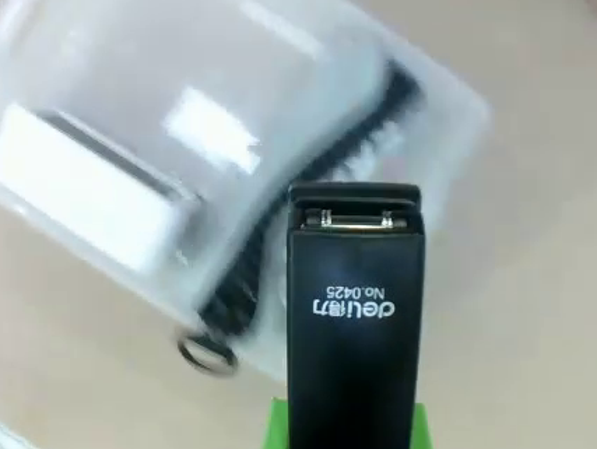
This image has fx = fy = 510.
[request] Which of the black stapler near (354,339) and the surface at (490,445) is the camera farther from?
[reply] The surface at (490,445).
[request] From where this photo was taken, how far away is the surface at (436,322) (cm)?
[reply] I'd estimate 39.0 cm.
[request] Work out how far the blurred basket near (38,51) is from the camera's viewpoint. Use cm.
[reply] That's 34.8 cm.
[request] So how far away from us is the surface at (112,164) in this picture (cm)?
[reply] The surface at (112,164) sits about 30.0 cm away.
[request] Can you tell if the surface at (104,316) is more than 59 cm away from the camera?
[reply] No
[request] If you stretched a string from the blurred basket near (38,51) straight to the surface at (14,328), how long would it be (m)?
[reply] Estimated: 0.228 m.
